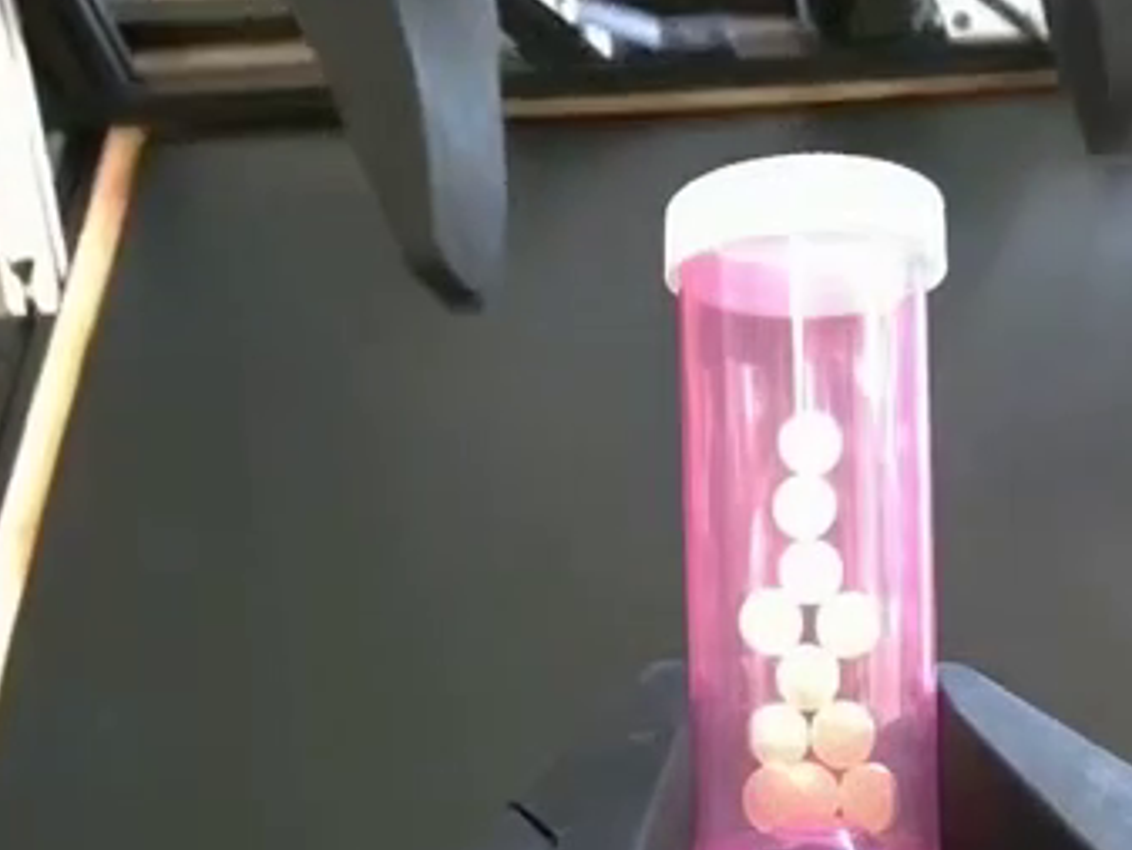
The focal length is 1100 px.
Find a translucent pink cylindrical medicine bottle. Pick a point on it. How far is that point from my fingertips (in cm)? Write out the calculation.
Where the fingertips would meet: at (840, 731), depth: about 10.9 cm
Translucent pink cylindrical medicine bottle: at (807, 230), depth: about 9.5 cm
Ahead = object depth - fingertip depth = 9.5 - 10.9 = -1.4 cm
Right of the fingertips: about -0.4 cm
Down from the fingertips: about -4.6 cm
Straight-line distance = sqrt(ahead^2 + right^2 + down^2) = sqrt((-1.4)^2 + (-0.4)^2 + (-4.6)^2) = 4.8 cm
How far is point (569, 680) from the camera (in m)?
0.371
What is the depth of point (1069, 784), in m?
0.079
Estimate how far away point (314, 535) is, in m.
0.399
